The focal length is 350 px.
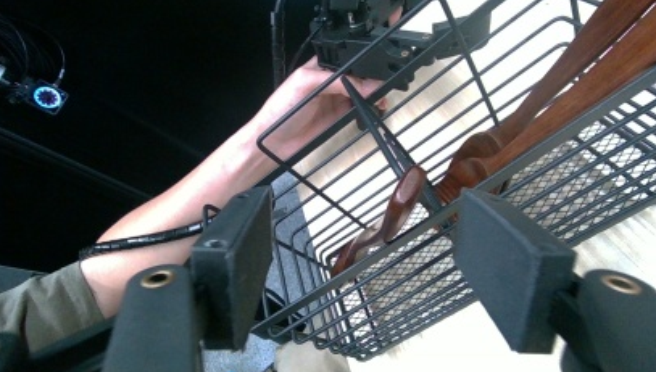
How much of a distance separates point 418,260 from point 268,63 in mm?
1002

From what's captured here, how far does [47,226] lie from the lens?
3.336 feet

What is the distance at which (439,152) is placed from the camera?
0.273 metres

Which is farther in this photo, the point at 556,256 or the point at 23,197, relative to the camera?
the point at 23,197

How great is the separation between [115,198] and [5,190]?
0.252 metres

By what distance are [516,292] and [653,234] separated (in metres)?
0.184

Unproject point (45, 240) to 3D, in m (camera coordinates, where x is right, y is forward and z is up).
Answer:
(-0.830, 1.029, -0.161)

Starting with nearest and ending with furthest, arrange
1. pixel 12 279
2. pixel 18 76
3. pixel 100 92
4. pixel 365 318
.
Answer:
1. pixel 365 318
2. pixel 12 279
3. pixel 18 76
4. pixel 100 92

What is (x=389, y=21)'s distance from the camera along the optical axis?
316 mm

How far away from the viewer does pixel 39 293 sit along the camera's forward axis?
326 millimetres

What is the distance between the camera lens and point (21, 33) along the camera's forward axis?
2.813ft

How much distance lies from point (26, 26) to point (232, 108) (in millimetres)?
552

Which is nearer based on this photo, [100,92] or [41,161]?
[41,161]

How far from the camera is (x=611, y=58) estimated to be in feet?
0.380

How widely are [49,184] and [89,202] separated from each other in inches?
4.39

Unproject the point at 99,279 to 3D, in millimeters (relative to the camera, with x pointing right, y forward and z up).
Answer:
(-222, 339, -91)

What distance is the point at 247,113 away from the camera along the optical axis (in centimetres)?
123.1

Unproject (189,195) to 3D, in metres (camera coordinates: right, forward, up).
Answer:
(-0.129, 0.326, -0.009)

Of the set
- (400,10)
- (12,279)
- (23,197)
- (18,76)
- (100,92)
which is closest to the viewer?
(400,10)

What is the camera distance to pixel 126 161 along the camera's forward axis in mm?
1119

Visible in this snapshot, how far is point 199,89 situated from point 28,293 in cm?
90.2

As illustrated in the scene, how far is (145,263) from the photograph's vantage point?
13.09 inches
